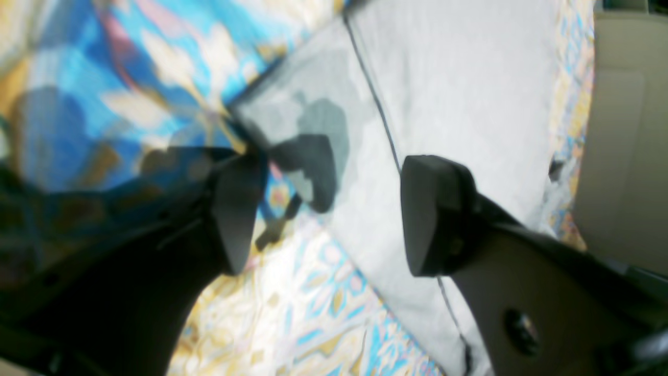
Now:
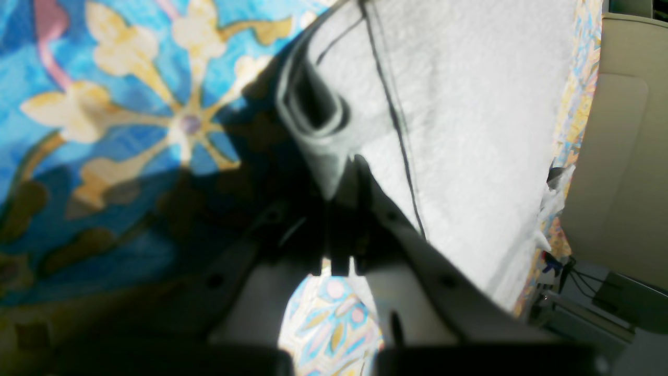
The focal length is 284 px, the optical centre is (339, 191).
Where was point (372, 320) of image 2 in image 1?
[371, 290]
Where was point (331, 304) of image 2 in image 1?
[329, 268]
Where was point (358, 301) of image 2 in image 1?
[355, 268]
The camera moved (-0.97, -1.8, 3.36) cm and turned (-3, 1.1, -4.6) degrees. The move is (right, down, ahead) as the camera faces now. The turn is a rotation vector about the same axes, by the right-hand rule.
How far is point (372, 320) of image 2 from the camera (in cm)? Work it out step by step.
In image 1: (371, 290)
Lens distortion: small
With the camera's turn undone = (371, 290) rotated by (3, -1.1, 4.6) degrees = (358, 275)
Shift in y = 275 − 320 = -45 px
Pixels from centre = 275 − 191 = 84 px
Depth = (focal length × move down − pixels from centre × move ahead) ÷ shift = (284 × (-1.8) − 84 × 3.36) ÷ (-45) = (-511.2 − 282.24) ÷ (-45) = -793.44 ÷ (-45) = 17.6 cm
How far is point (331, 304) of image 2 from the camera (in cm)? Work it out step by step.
In image 1: (329, 268)
Lens distortion: small
With the camera's turn undone = (329, 268) rotated by (3, -1.1, 4.6) degrees = (318, 251)
Shift in y = 251 − 304 = -53 px
Pixels from centre = 251 − 191 = 60 px
Depth = (focal length × move down − pixels from centre × move ahead) ÷ shift = (284 × (-1.8) − 60 × 3.36) ÷ (-53) = (-511.2 − 201.6) ÷ (-53) = -712.8 ÷ (-53) = 13.4 cm
